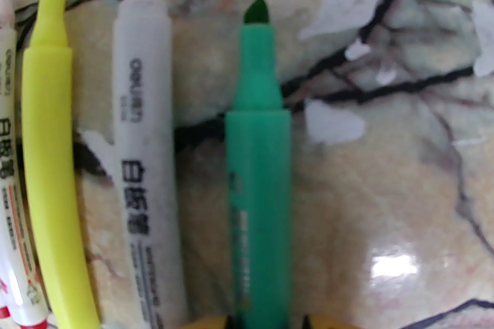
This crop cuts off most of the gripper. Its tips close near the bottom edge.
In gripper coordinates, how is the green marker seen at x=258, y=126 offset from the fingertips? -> 3 mm right, 55 mm up and 6 mm forward in the gripper frame.
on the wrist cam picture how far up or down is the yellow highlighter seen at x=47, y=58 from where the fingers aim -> Just 71 mm up.
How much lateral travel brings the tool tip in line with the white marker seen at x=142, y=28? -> My estimate is 23 mm left.
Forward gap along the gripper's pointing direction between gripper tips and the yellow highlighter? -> Around 19 mm to go.
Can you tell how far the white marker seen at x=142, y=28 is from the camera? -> Maybe 71 mm.
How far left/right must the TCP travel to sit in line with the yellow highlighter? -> I'd say 52 mm left.
